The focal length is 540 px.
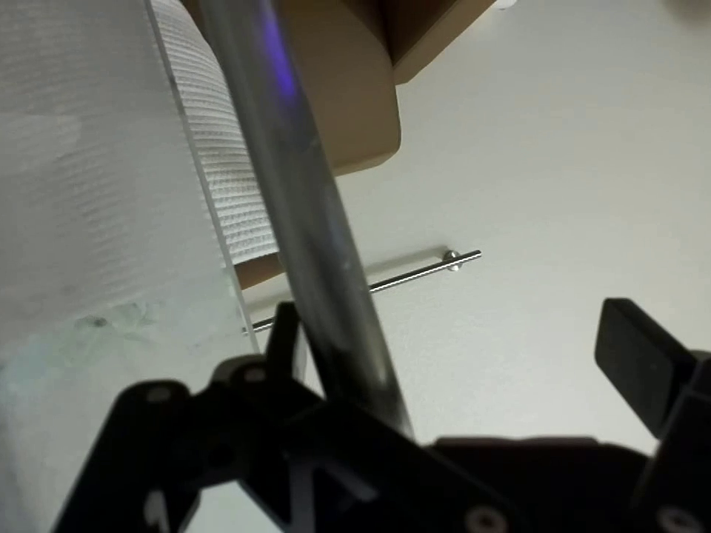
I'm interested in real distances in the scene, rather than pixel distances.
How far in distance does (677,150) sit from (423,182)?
0.801 metres

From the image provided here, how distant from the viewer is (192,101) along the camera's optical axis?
1.742 feet

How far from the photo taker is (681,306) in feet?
4.836

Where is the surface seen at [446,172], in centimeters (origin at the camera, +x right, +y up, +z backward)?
(21.3, 21.9, -127.0)

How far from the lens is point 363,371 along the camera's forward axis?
0.126 m

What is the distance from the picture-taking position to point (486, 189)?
130.3 centimetres

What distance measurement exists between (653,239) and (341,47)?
3.332ft

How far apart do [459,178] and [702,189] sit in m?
0.778

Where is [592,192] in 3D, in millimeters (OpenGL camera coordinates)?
(608, 192, -1401)

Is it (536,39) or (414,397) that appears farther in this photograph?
(536,39)

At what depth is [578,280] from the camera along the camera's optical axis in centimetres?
136.3

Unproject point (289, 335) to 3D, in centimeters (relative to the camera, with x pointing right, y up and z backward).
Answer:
(-1.6, -1.7, -13.3)

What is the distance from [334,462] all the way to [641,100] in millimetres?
1689

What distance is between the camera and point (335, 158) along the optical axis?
104.2 cm

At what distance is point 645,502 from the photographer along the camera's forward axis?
0.241 feet

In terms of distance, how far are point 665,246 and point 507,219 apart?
0.496m

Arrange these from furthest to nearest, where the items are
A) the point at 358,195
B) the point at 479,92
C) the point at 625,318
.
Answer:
the point at 479,92 → the point at 358,195 → the point at 625,318

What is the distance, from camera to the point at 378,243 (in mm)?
1197

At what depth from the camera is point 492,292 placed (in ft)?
4.217

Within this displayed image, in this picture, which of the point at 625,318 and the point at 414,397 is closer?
the point at 625,318

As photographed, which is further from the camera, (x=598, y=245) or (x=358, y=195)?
(x=598, y=245)

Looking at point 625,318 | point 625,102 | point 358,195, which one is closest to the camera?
point 625,318

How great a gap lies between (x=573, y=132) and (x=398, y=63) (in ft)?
1.921
